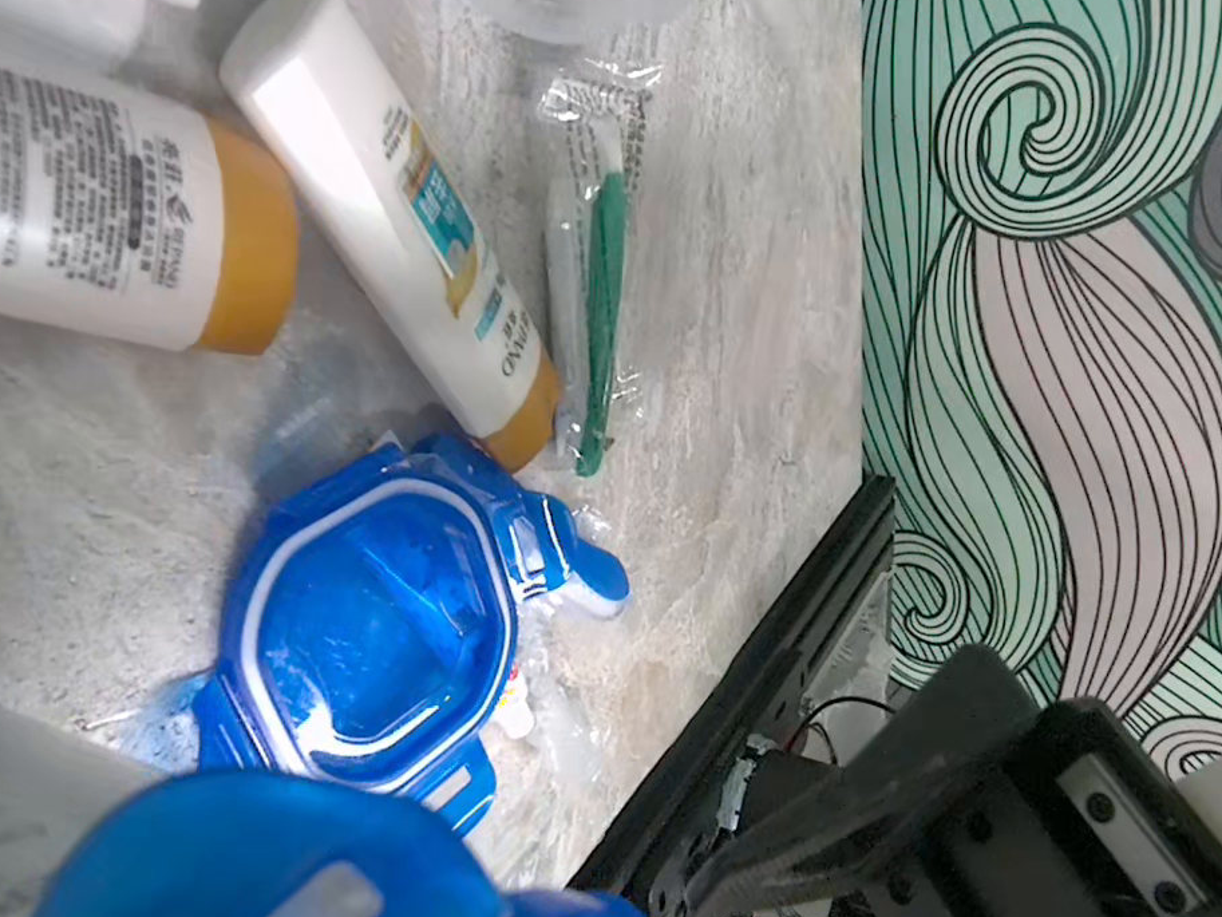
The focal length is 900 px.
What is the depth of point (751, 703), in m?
0.504
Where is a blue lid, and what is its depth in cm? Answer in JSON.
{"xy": [392, 565], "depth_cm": 23.9}
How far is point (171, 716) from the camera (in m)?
0.203
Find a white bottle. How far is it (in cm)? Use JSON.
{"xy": [312, 86], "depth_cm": 18.5}
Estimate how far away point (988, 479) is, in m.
0.670
